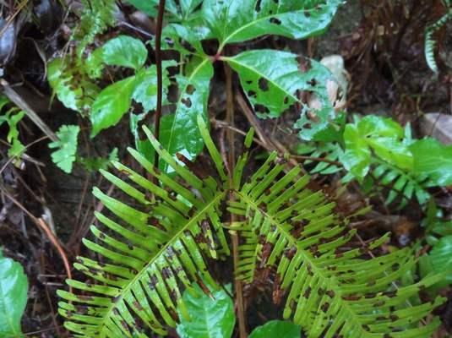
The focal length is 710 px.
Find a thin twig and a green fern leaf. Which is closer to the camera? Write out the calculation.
Thin twig: at (56, 246), depth: about 77.4 cm
Green fern leaf: at (322, 262), depth: about 59.5 cm
Compare the depths: 59.5 < 77.4
Closer to the camera: green fern leaf
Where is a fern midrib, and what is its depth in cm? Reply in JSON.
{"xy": [159, 253], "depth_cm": 58.7}
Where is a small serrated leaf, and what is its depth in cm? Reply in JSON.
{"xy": [111, 104], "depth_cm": 71.3}
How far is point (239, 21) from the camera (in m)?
0.71
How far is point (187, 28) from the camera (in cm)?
71.9
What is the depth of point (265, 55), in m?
0.71
